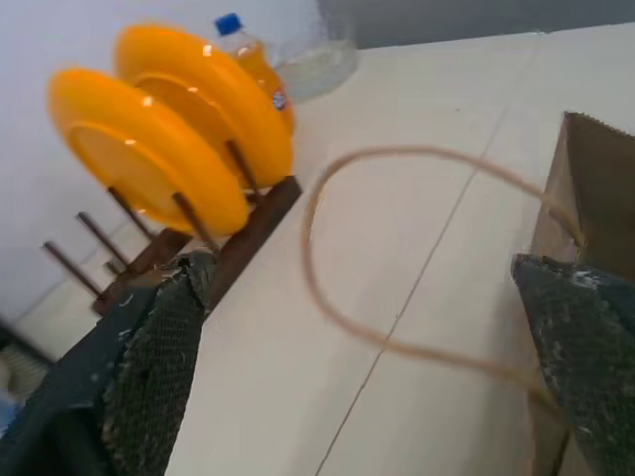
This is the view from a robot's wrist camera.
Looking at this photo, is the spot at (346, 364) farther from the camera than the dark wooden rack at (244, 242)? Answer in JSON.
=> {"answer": false}
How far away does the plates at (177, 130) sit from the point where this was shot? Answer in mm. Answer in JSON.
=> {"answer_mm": 309}
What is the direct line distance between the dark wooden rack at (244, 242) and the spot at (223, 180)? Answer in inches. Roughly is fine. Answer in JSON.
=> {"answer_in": 4}
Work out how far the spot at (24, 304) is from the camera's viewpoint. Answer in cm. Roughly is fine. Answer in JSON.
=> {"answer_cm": 50}
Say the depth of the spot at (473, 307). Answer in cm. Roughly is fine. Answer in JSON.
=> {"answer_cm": 31}
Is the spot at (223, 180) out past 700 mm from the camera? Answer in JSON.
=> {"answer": false}
